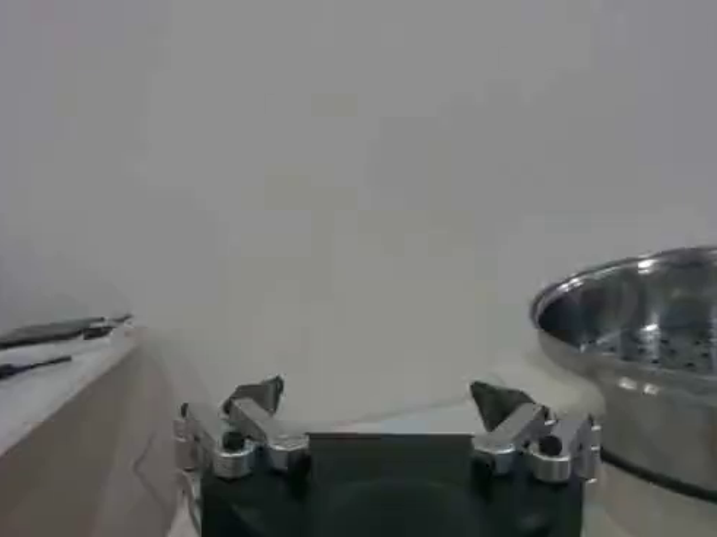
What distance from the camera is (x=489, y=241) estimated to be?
675mm

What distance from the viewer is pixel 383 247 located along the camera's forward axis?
0.682 metres

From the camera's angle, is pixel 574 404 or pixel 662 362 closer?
pixel 574 404

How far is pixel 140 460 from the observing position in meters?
0.758

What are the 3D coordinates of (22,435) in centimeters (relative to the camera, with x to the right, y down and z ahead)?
(-31.5, 15.7, 44.5)

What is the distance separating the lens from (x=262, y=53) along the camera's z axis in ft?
2.075

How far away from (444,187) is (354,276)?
6.98 inches

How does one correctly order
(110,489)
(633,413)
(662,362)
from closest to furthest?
(633,413)
(662,362)
(110,489)

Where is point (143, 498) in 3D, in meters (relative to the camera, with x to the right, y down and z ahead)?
(-0.348, 0.373, 0.773)

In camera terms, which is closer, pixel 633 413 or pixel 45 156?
pixel 633 413

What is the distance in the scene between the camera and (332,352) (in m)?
0.717

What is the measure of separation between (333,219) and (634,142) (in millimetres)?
415

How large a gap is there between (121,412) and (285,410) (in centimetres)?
25.7

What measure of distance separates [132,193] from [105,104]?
4.86 inches

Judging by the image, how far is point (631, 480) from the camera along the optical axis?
0.958 feet

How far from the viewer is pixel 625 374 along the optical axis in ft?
0.904

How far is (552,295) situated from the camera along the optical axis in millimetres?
436

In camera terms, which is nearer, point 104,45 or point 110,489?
point 104,45

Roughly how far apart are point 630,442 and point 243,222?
0.539 metres

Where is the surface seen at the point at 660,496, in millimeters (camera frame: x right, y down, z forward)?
(176, 133, 280)

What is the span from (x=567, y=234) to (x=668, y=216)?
0.447ft

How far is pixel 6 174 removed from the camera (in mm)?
675

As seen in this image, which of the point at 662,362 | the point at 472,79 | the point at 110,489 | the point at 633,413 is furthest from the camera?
the point at 110,489
